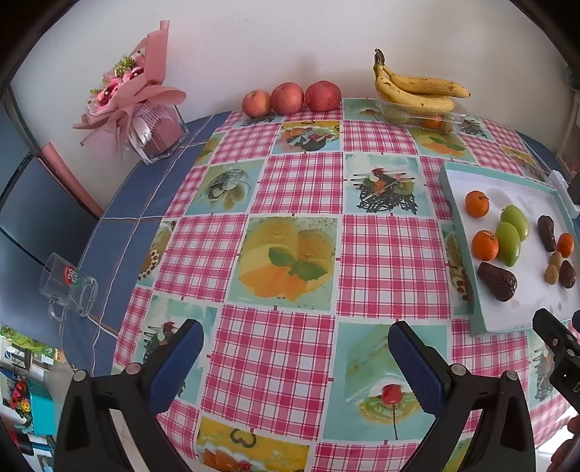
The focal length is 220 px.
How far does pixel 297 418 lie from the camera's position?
165 mm

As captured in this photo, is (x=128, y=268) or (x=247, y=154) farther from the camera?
(x=247, y=154)

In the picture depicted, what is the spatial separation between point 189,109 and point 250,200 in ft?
1.612

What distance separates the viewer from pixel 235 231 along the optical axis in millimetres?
286

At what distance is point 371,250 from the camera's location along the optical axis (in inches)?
9.33

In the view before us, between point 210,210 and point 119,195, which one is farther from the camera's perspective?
point 119,195

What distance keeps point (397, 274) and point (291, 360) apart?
13.9 cm

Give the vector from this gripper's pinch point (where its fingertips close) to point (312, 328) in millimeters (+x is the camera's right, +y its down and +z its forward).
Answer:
(18, 36, 77)

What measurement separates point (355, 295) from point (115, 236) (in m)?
0.462

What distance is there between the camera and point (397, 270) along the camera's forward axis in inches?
8.65

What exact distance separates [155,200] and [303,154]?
0.981 ft

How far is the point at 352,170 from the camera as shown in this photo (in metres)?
0.302

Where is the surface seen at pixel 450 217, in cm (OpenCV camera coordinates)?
(20.3, -4.9, 23.5)

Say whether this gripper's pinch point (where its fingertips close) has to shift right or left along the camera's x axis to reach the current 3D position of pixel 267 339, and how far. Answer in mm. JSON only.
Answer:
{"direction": "left", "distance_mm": 26}

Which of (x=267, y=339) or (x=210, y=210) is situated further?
(x=210, y=210)

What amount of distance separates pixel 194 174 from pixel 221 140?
0.344ft

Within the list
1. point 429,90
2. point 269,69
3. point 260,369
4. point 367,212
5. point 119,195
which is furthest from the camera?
point 119,195

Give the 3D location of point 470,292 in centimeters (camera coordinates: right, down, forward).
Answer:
(19.5, 4.0, 18.6)

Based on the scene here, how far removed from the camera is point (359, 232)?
25.1 centimetres

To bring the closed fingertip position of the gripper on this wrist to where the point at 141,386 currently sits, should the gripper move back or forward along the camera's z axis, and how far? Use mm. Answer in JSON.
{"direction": "back", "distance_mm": 77}

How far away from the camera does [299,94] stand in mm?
390

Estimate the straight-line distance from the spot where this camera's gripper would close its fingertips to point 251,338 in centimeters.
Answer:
10.6

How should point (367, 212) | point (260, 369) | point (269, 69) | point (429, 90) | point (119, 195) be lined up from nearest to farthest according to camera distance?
point (260, 369)
point (367, 212)
point (429, 90)
point (269, 69)
point (119, 195)

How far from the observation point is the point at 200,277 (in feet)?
0.861

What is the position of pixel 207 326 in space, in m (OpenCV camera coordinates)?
(-0.097, 0.080, 0.229)

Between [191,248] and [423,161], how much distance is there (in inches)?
14.69

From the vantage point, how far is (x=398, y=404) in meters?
0.153
